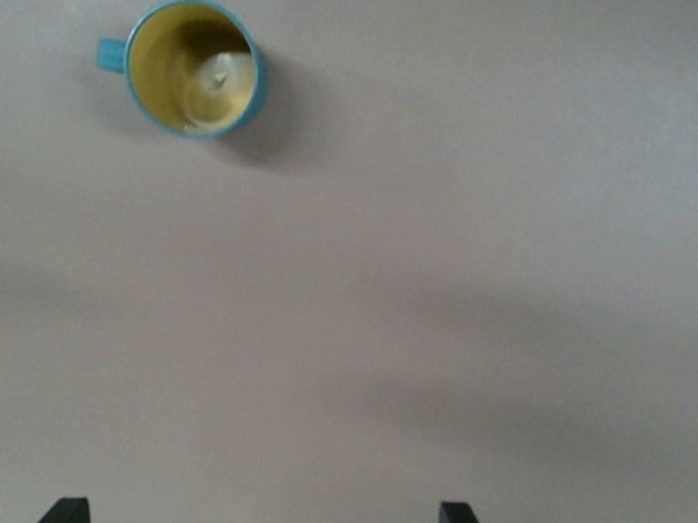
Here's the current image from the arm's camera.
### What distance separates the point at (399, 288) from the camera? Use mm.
497 millimetres.

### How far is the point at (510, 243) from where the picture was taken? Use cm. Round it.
49 centimetres.

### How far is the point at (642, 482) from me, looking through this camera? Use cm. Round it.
54 centimetres.

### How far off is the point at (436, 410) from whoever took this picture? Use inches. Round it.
21 inches.

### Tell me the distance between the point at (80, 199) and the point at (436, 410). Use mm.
352 millimetres.

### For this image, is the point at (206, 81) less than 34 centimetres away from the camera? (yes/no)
No.

